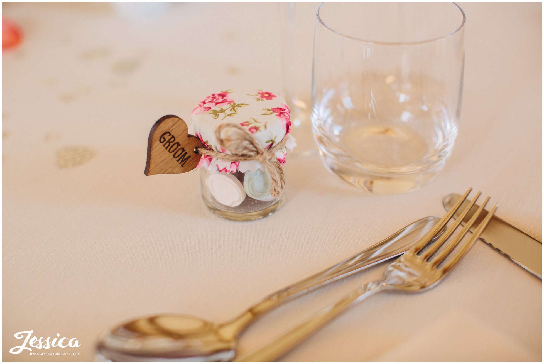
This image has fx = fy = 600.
- The small glass jar at column 241, row 176 vs the silver spoon, which is nearer the lens?
= silver spoon
- Let me know the depth of the twine bow. Give it in cm. No need to be exact. Digits only.
= 28
- Let's figure out how wide the small glass jar at column 241, row 176 is. Give it in cm. No need to be exact. Digits only.
= 4
- If I'm looking through this camera, how far away is the cream napkin, in cm? No need to be exact. Digits only.
= 25
